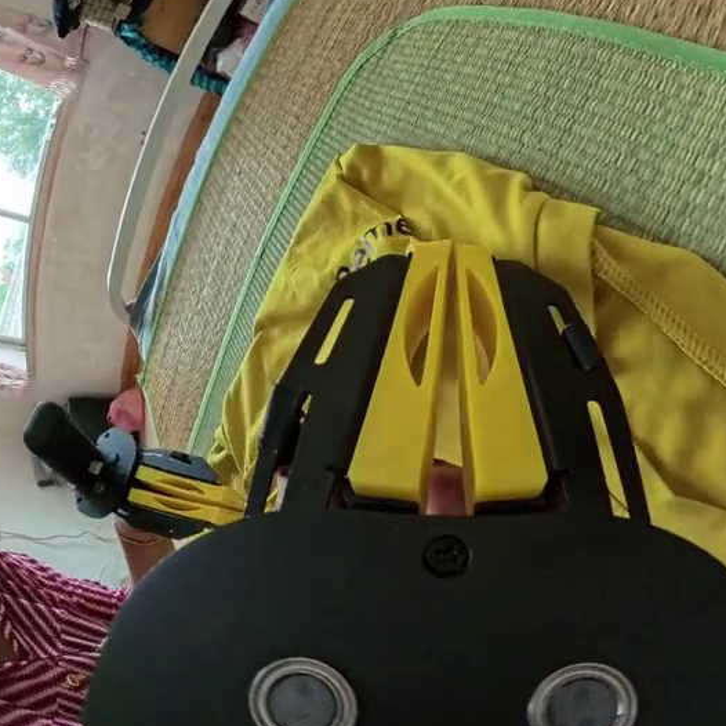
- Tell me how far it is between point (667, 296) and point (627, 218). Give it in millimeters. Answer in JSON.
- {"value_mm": 44}
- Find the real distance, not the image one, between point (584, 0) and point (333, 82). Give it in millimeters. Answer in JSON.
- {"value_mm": 268}
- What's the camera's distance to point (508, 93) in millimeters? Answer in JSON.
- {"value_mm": 183}
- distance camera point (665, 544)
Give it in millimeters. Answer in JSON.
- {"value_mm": 46}
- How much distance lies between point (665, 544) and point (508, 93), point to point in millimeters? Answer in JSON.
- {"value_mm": 240}
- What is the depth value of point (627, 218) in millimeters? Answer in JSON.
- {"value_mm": 141}
